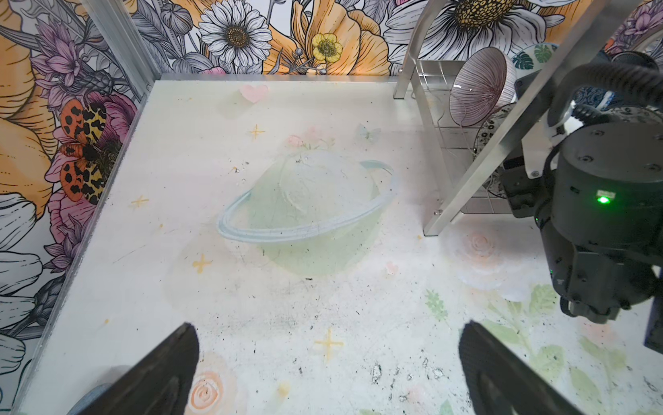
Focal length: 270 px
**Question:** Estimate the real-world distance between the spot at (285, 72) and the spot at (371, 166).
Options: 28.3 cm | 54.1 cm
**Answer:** 28.3 cm

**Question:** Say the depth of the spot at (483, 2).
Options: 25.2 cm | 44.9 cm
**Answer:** 44.9 cm

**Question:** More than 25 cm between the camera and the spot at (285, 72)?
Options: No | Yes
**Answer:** Yes

